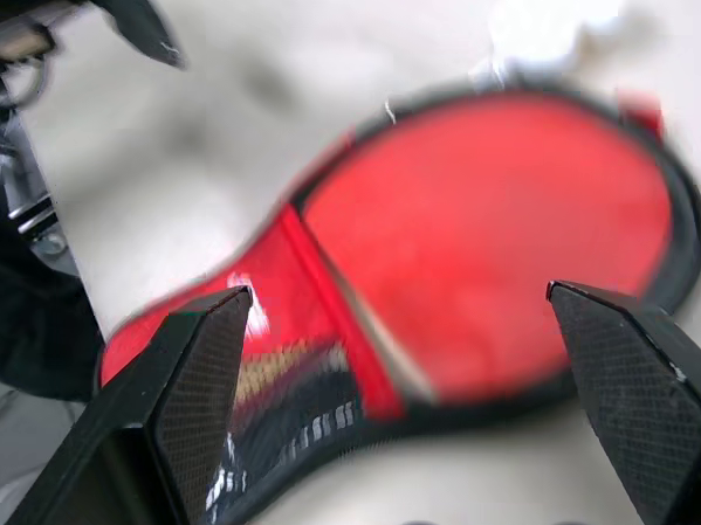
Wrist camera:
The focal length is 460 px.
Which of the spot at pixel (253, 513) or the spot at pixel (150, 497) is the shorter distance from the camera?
The spot at pixel (150, 497) is in front.

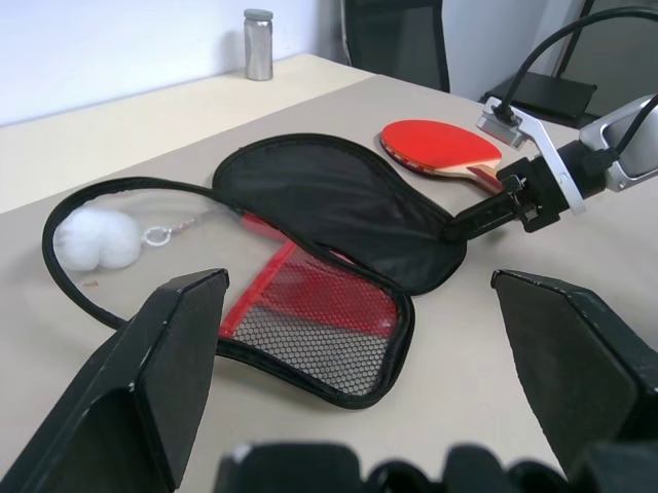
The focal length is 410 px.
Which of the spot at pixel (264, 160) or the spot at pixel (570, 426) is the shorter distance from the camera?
The spot at pixel (570, 426) is in front.

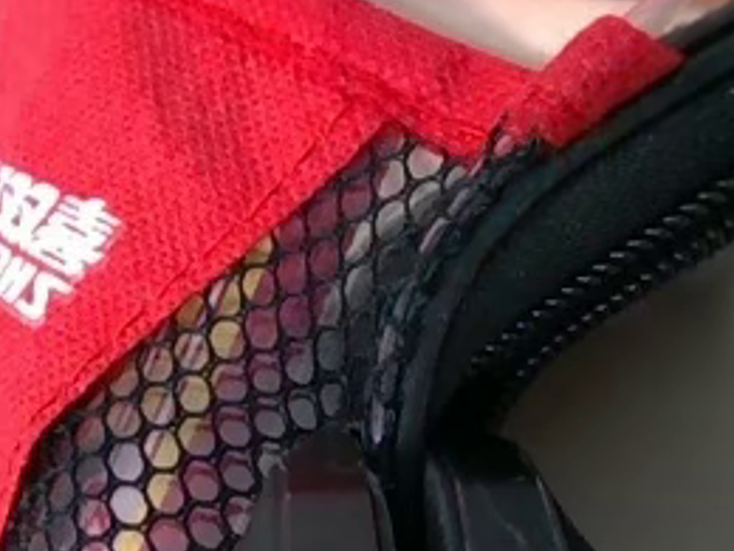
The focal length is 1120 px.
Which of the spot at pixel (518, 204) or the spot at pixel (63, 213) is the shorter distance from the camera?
The spot at pixel (518, 204) is in front.

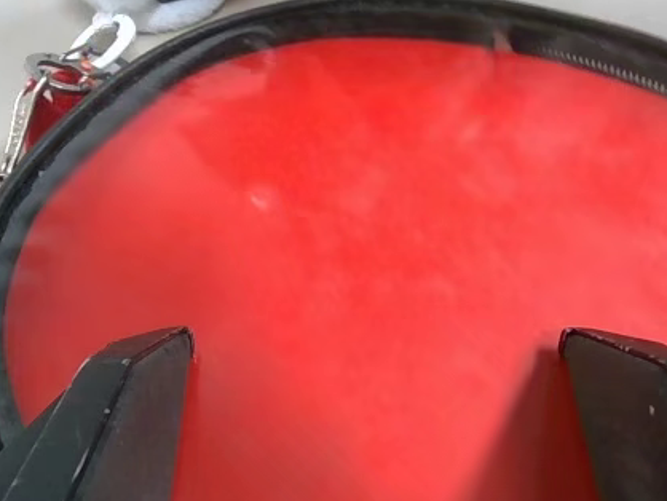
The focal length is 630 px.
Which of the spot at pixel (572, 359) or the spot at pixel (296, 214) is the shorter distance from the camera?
The spot at pixel (572, 359) is in front.

